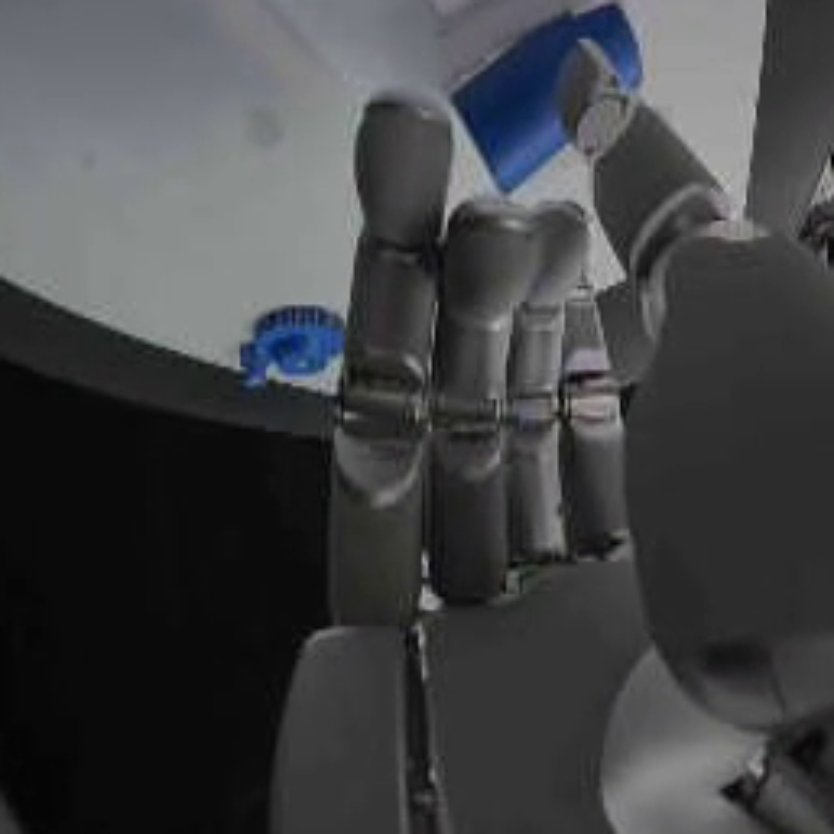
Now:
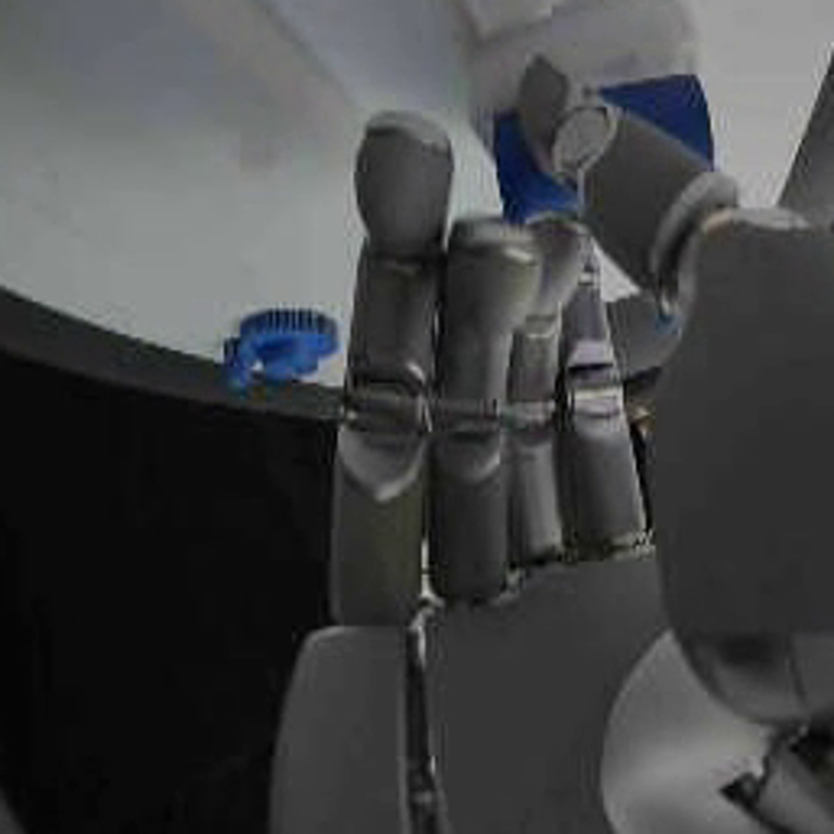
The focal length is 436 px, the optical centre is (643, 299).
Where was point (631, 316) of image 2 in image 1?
[619, 310]
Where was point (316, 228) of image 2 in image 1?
[317, 215]
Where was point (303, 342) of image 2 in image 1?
[313, 337]
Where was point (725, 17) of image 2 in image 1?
out of view
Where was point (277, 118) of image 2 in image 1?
[279, 104]
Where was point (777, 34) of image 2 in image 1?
out of view
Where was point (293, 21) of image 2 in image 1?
[291, 13]
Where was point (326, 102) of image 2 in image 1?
[320, 85]
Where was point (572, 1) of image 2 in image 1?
out of view
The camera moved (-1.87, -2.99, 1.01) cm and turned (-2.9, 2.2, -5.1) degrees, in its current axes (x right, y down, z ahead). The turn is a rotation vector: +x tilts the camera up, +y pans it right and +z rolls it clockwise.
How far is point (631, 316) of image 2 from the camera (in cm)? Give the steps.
In image 1: (619, 310)
Lens distortion: small
Corrected for the turn = (619, 310) rotated by (2.9, -2.2, 5.1) degrees = (602, 285)
Disparity in y = 285 - 316 = -31 px
Pixels from centre = 285 - 299 = -14 px
Depth = (focal length · move down - pixels from centre · move ahead) / disparity = (436 · (-2.99) - (-14) · 1.01) / (-31) = (-1303.64 - (-14.14)) / (-31) = -1289.5 / (-31) = 41.6 cm
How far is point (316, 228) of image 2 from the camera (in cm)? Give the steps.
In image 1: (317, 215)
Lens distortion: too large to triangulate
Depth ≈ 15.0 cm
